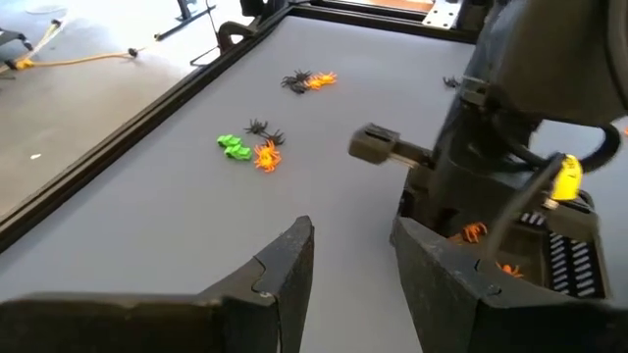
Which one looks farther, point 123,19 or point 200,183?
point 123,19

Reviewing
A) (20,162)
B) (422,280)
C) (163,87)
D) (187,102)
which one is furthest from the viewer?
(163,87)

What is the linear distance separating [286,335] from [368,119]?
1.323 feet

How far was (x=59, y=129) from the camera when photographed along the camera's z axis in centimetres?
188.4

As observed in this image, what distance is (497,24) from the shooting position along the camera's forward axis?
15.6cm

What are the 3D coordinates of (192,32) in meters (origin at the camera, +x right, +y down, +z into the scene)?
(-1.040, -1.233, 2.647)

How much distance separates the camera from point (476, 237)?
305 millimetres

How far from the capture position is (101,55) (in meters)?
2.466

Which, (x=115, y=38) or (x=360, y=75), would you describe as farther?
(x=115, y=38)

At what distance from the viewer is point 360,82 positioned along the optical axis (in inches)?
19.98

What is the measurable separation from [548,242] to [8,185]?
219.2 cm

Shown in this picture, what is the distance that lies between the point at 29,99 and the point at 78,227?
8.229ft

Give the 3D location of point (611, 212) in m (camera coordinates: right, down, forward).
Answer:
(0.308, 0.034, 0.329)

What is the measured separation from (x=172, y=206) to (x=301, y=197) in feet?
0.474

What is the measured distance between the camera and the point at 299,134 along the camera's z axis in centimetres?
42.8

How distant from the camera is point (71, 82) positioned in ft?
7.308

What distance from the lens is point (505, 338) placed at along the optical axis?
49 mm

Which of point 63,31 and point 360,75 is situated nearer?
point 360,75

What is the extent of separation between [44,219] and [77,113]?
6.876ft

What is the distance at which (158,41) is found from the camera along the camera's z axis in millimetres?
2592

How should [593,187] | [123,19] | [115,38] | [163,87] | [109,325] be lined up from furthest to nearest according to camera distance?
1. [123,19]
2. [115,38]
3. [163,87]
4. [593,187]
5. [109,325]

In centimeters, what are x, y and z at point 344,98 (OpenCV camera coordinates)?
(4.2, -12.3, 48.0)

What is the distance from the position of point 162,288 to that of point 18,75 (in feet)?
9.919
